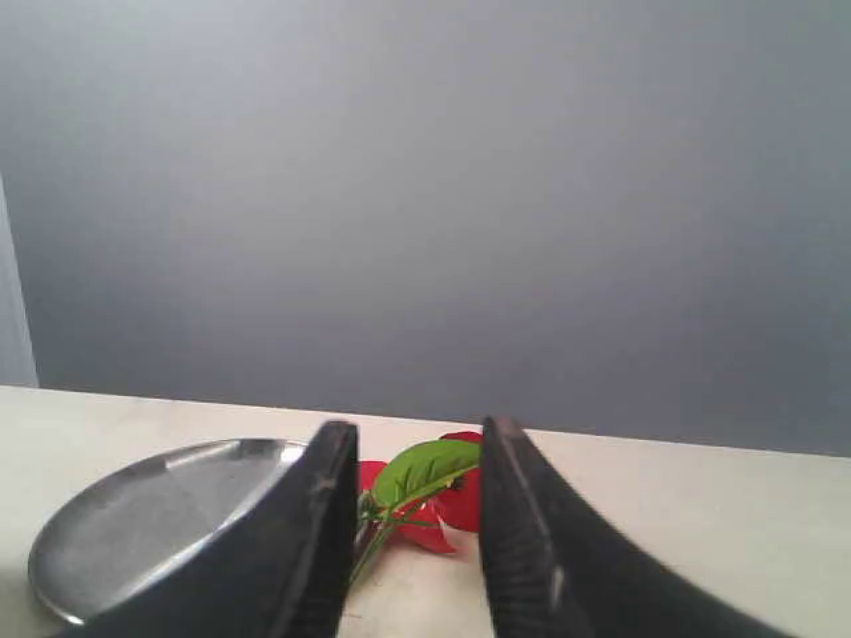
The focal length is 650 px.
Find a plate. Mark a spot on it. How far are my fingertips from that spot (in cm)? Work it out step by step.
Where the fingertips would meet: pixel (420, 466), depth ≈ 12.0 cm
Plate: pixel (134, 525), depth ≈ 55.4 cm
Ahead = object depth - fingertip depth = 55.4 - 12.0 = 43.4 cm
Right of the fingertips ≈ -24.1 cm
Down from the fingertips ≈ 16.4 cm
Total distance = √(ahead² + right² + down²) = √(43.4² + (-24.1)² + 16.4²) = 52.3 cm
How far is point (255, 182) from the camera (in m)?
0.855
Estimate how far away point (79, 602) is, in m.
0.459
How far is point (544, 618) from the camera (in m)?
0.071
